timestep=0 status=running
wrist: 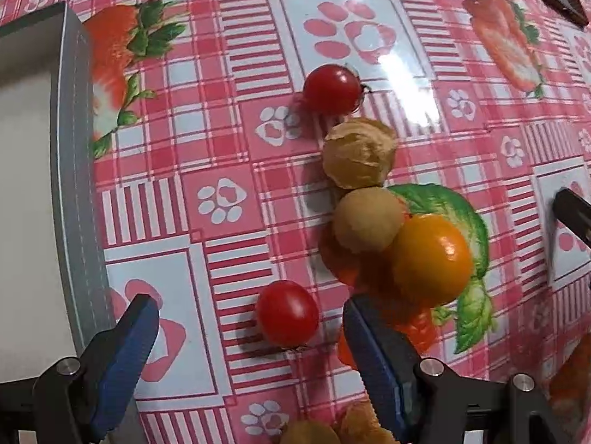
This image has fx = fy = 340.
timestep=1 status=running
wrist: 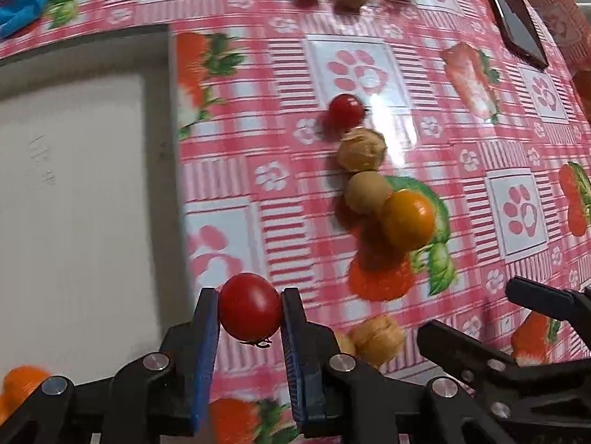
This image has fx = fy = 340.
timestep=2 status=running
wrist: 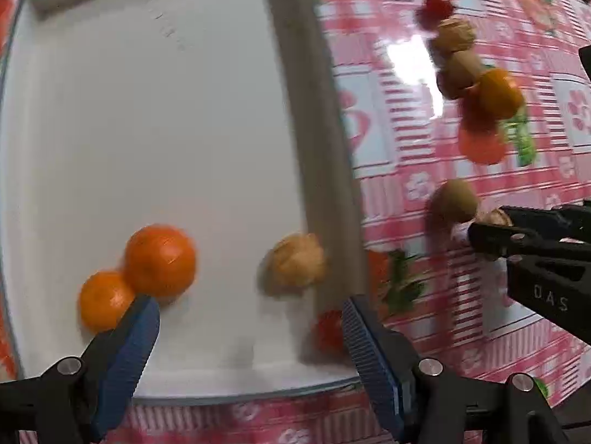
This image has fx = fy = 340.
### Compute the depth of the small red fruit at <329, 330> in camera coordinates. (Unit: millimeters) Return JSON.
{"value_mm": 171}

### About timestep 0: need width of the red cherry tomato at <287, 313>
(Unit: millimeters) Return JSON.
{"value_mm": 23}

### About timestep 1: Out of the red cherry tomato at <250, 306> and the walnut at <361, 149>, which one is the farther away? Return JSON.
{"value": "walnut"}

